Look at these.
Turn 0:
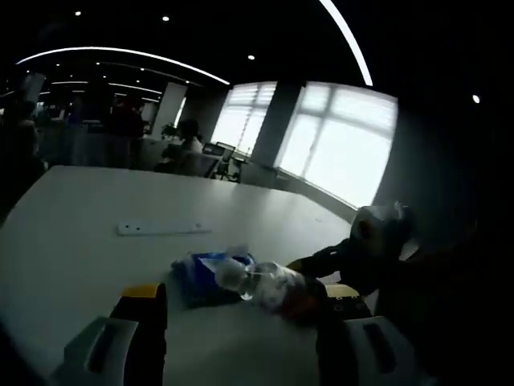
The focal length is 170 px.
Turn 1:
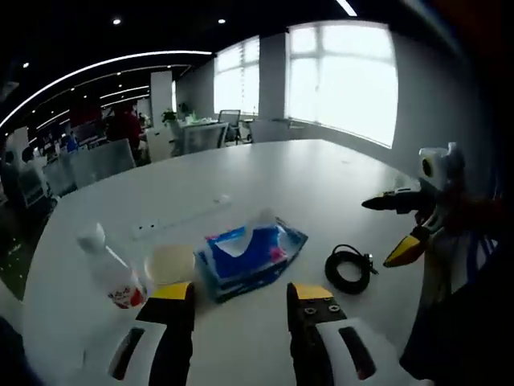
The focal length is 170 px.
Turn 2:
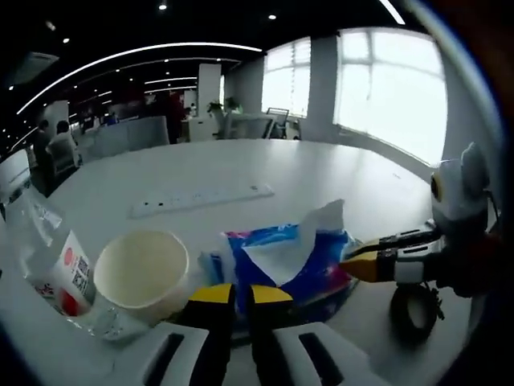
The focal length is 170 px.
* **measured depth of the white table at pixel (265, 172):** 0.41 m.
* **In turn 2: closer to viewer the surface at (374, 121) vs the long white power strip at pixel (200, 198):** The long white power strip at pixel (200, 198).
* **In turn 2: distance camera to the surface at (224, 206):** 0.29 m.
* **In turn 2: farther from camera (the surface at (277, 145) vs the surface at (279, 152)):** The surface at (277, 145).
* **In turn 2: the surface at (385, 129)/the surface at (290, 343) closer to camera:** The surface at (290, 343).
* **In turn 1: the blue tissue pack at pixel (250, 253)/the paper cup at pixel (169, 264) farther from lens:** The blue tissue pack.
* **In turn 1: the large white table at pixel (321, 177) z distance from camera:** 0.60 m.
